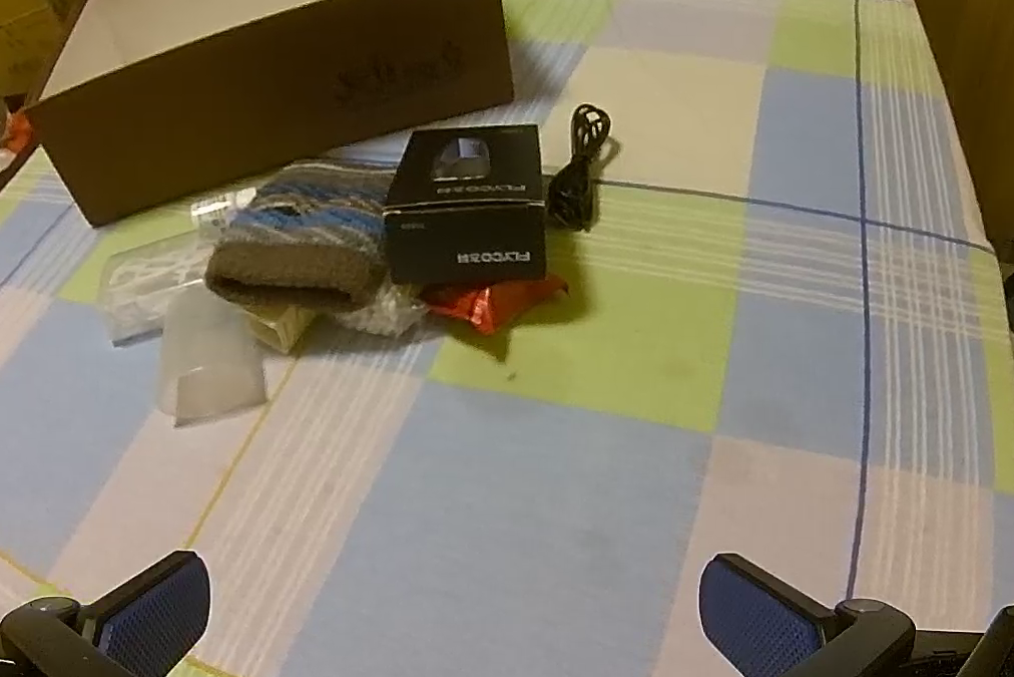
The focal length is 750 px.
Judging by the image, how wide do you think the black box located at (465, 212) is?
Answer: Approx. 7.7 cm
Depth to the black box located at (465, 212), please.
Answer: Approx. 35.8 cm
